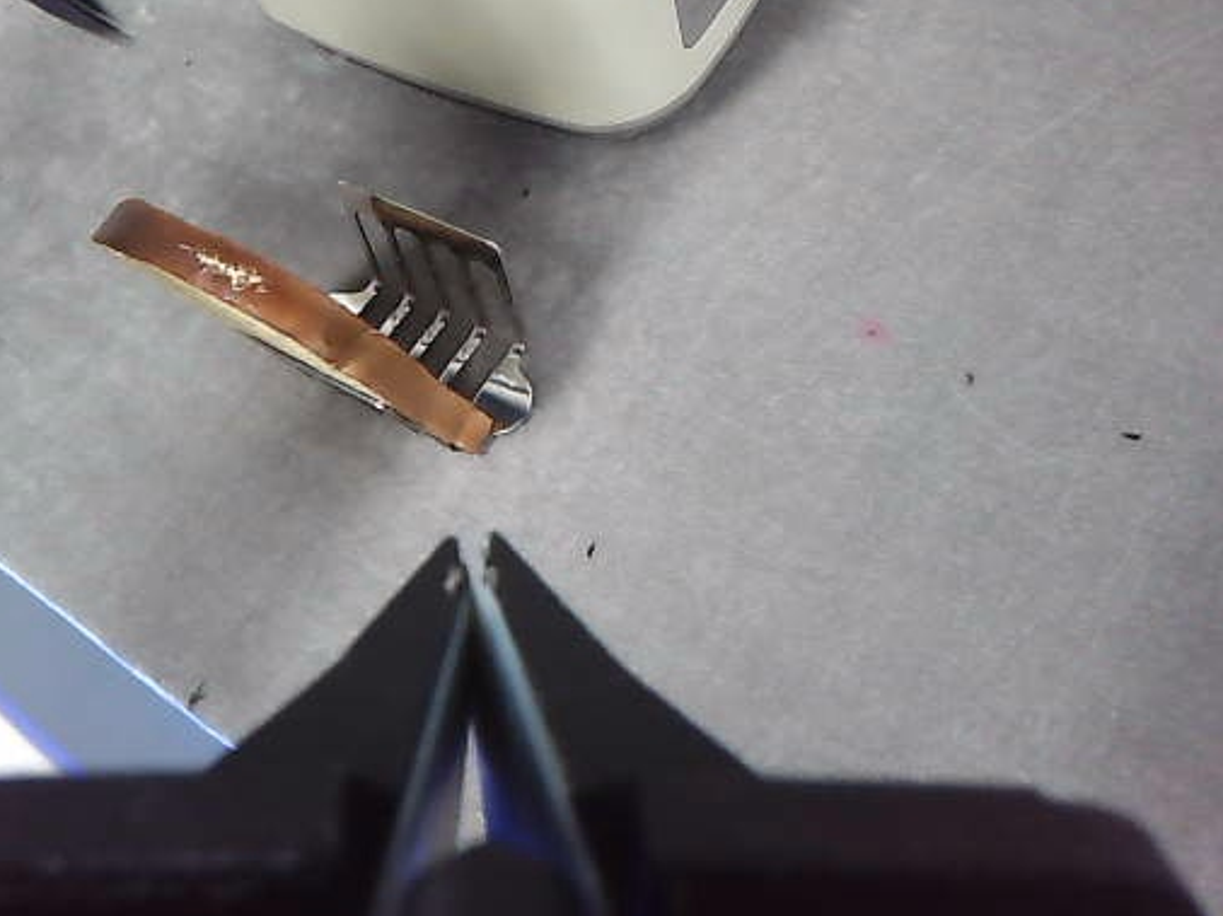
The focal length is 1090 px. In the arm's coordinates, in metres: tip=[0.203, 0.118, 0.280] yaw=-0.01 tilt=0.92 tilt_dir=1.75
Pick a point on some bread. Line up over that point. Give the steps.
Bread: at (288, 312)
Going straight down, the gripper lands at: (669, 857)
Offset right in the picture ≈ -0.089 m
Offset up in the picture ≈ 0.135 m
Picture right, in the arm's axes = (cos(yaw), sin(yaw)) = (cos(-0.01), sin(-0.01)) = (1.000, -0.010)
Picture up, in the arm's axes = (-sin(yaw), cos(yaw)) = (0.010, 1.000)
Move = offset right × picture right + offset up × picture up = -0.089 × (1.000, -0.010) + 0.135 × (0.010, 1.000) = (-0.088, 0.136) m
New position = tip + move = (0.203, 0.118) + (-0.088, 0.136) = (0.115, 0.254) m
Distance to move = √((-0.088)² + 0.136²) = 0.162 m
Already lined up (within 0.02 m)? 0.162 ≥ 0.02, so no
